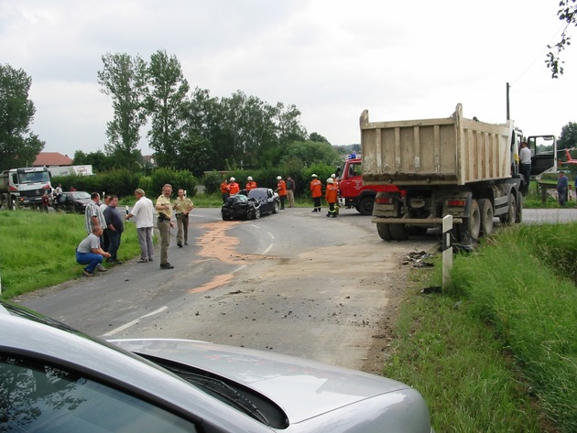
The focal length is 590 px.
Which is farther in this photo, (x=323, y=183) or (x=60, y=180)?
(x=60, y=180)

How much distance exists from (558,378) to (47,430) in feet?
12.8

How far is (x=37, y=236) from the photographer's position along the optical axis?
1905 cm

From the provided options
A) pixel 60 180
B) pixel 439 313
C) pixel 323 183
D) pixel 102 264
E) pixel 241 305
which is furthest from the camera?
pixel 60 180

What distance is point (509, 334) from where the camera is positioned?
19.4 feet

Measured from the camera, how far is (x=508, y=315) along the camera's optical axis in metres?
6.09

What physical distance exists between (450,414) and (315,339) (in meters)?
2.63

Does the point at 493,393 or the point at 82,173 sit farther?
the point at 82,173

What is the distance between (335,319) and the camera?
780 centimetres

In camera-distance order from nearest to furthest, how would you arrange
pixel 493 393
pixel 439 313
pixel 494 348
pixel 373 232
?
pixel 493 393
pixel 494 348
pixel 439 313
pixel 373 232

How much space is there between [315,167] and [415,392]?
43272 mm

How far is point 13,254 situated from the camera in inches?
610

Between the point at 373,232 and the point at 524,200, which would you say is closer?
the point at 373,232

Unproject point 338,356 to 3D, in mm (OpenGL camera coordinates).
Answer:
(518, -1454, -6094)

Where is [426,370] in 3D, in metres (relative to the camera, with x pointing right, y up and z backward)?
(1.24, -1.38, -5.27)

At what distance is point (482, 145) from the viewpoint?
14828 millimetres

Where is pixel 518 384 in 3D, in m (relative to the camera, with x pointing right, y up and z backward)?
(1.95, -1.42, -4.97)

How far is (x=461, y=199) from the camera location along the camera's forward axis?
551 inches

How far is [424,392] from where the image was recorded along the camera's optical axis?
473 centimetres

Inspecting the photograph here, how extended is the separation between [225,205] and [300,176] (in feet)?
62.3

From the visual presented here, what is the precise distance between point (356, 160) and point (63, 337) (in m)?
25.7

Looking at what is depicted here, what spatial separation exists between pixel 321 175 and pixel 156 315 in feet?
116

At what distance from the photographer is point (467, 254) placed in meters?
11.5
